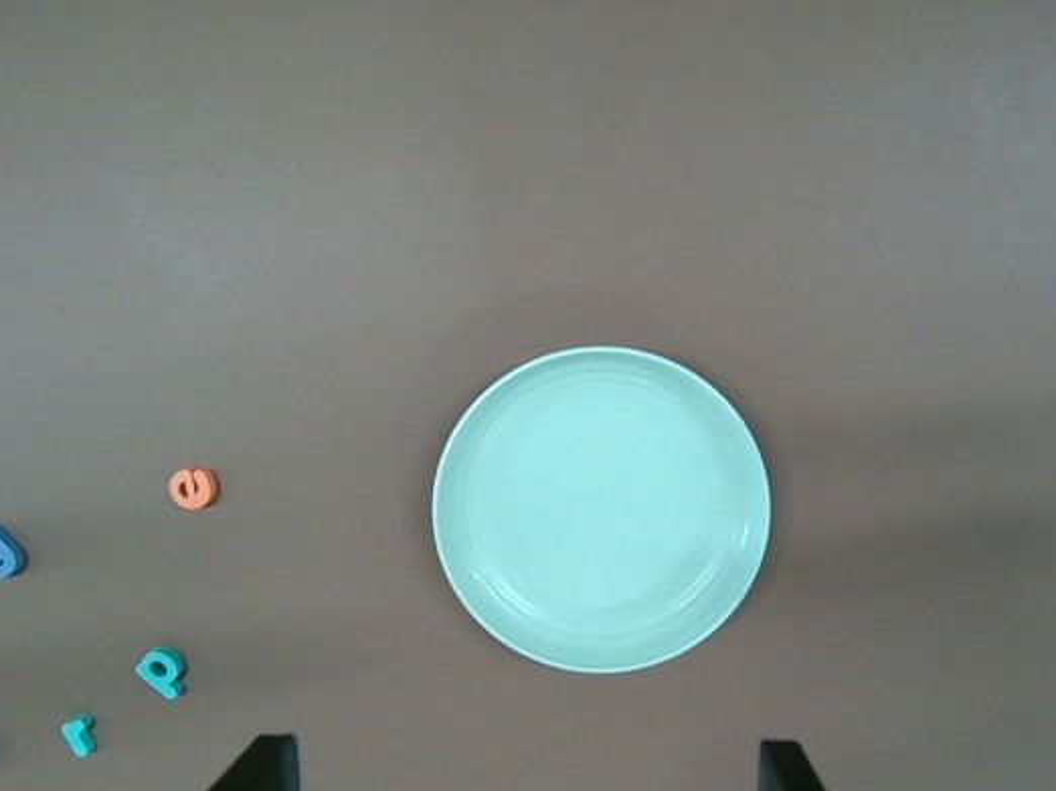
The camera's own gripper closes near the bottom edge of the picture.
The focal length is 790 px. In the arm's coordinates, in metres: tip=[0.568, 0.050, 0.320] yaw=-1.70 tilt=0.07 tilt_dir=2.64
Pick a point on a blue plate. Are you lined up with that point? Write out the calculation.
Blue plate: pixel (603, 500)
Spot straight below the gripper: (578, 475)
Gap right in the image ≈ 0.015 m
Gap up in the image ≈ -0.016 m
Image right, in the arm's axes = (cos(yaw), sin(yaw)) = (cos(-1.70), sin(-1.70)) = (-0.129, -0.992)
Image up, in the arm's axes = (-sin(yaw), cos(yaw)) = (0.992, -0.129)
Move = gap right × image right + gap up × image up = 0.015 × (-0.129, -0.992) + (-0.016) × (0.992, -0.129) = (-0.018, -0.013) m
Target = tip + move = (0.568, 0.050) + (-0.018, -0.013) = (0.550, 0.037) m
Distance to move = √((-0.018)² + (-0.013)²) = 0.022 m
Lined up (within 0.02 m)? 0.022 ≥ 0.02, so no
